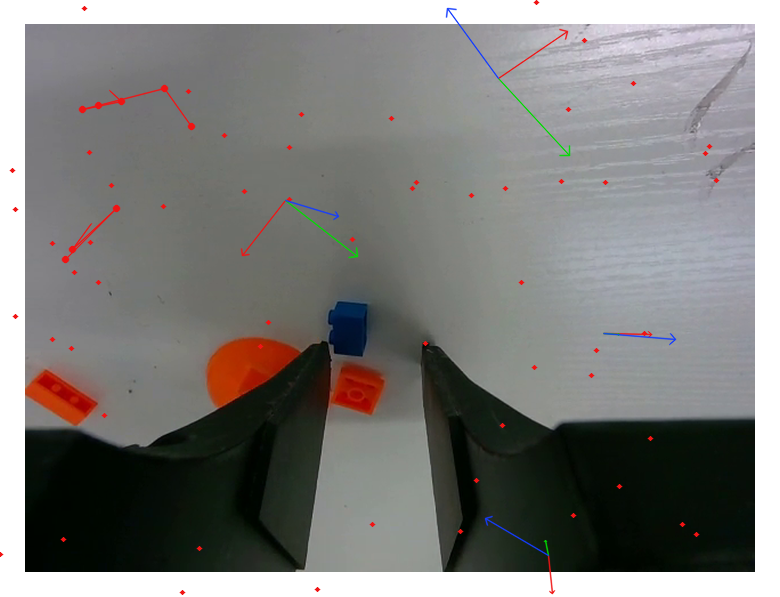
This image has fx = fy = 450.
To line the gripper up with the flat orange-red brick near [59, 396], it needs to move 5 inches to the left.
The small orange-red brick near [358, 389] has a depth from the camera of 6 inches.
